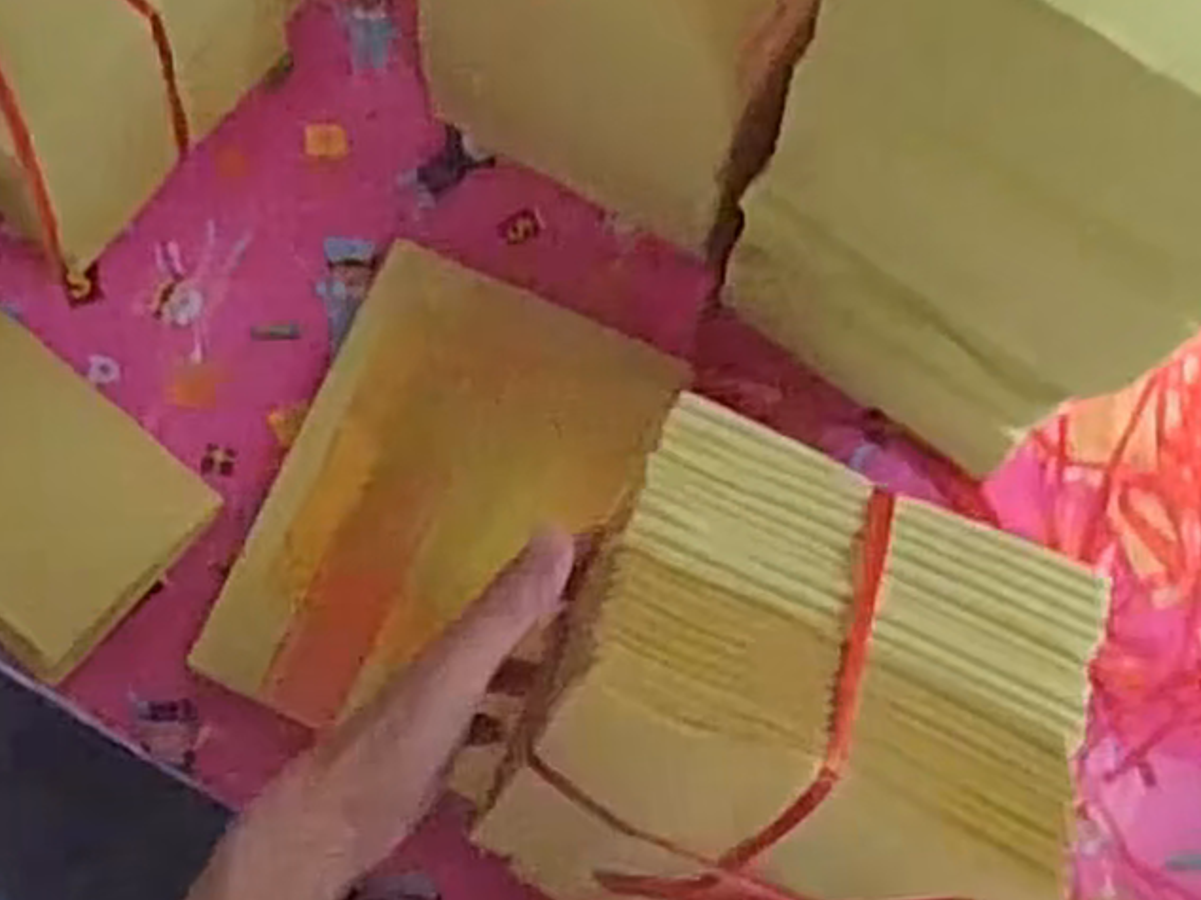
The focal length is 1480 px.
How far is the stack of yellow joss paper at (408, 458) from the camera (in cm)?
70.2
